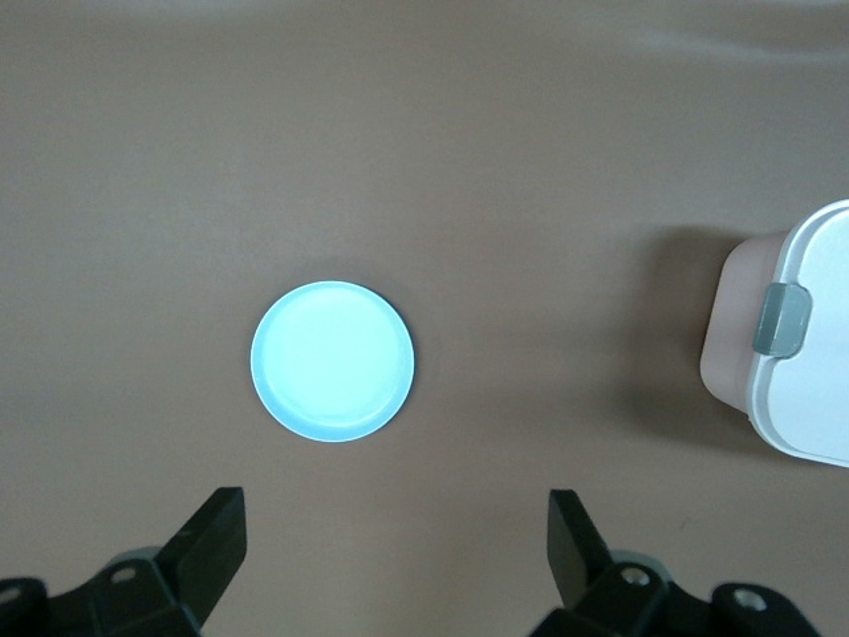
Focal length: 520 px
10 cm wide hole, the light blue plate at (x=332, y=351) pass or not
Return JSON.
Answer: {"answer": false}
